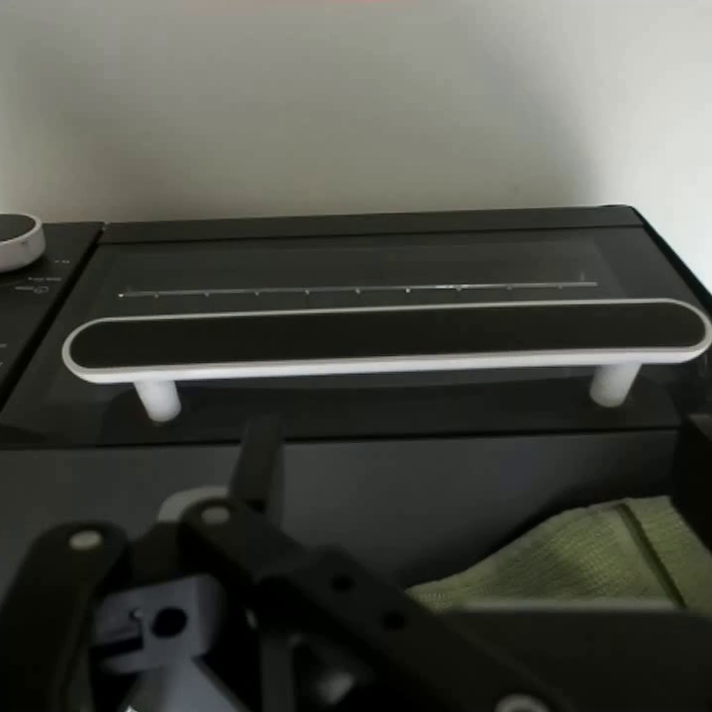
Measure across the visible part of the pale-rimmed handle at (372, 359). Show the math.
Actual size ≈ 19.8 cm
Edge pixels: (69, 369), (709, 348)
Size in the image = sqrt((709 - 69)^2 + (369 - 348)^2) = 640 px
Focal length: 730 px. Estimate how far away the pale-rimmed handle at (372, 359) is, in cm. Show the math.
Depth = focal length * actual size / size in the image = 730 * 19.8 / 640 = 22.6 cm
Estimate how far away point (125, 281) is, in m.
0.346
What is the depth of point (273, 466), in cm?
13.4
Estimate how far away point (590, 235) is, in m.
0.360
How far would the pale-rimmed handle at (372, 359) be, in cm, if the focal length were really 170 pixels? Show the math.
Depth = focal length * actual size / size in the image = 170 * 19.8 / 640 = 5.3 cm
